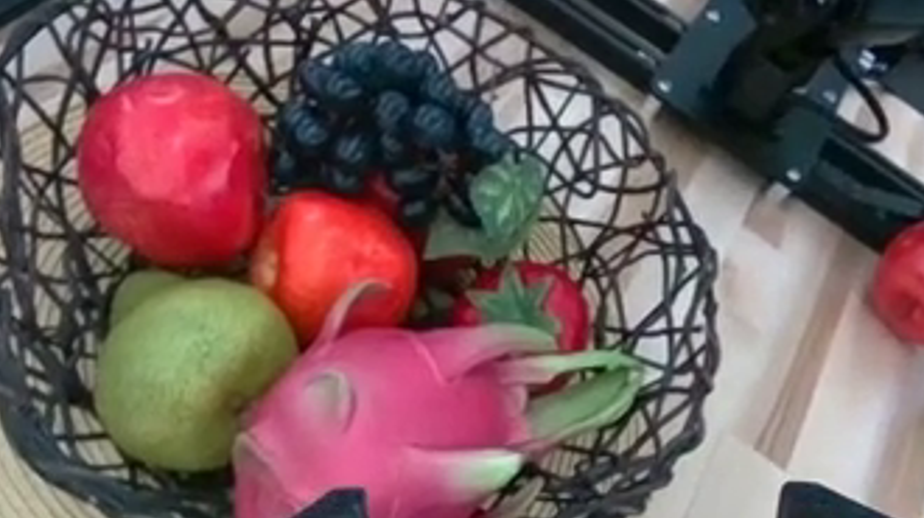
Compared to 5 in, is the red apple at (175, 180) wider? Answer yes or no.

No

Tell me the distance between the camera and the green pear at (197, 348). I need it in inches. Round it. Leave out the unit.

13

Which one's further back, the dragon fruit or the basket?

basket

